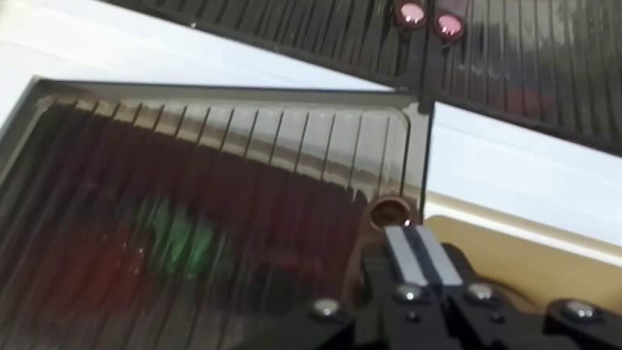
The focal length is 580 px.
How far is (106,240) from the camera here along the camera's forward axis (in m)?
0.267

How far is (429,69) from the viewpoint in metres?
0.357

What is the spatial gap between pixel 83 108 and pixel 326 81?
0.130 m

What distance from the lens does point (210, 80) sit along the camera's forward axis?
0.316 metres

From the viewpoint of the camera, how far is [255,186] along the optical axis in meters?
0.294

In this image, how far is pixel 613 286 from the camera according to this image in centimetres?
35.9

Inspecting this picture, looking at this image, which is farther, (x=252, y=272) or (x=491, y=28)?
(x=491, y=28)

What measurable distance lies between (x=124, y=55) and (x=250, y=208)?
0.359 feet

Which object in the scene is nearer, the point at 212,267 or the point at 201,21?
the point at 212,267

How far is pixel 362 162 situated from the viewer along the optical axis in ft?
1.020

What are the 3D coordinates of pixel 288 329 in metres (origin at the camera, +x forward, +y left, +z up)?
(0.112, 0.004, -0.030)

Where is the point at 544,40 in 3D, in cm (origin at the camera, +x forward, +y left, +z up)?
(39.9, -15.6, 9.0)

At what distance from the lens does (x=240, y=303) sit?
10.24 inches

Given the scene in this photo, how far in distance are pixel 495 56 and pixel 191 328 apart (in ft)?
0.837

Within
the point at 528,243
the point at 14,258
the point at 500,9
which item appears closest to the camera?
the point at 14,258

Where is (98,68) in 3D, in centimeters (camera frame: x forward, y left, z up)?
(30.5, 11.1, 5.5)

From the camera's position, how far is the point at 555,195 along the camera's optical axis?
1.053ft

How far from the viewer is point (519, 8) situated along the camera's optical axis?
41.2 cm

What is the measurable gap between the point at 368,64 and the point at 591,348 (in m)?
0.257

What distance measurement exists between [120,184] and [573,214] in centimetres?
23.7

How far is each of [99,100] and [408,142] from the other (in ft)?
0.540

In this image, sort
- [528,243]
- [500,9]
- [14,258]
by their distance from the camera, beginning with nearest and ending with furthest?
1. [14,258]
2. [528,243]
3. [500,9]
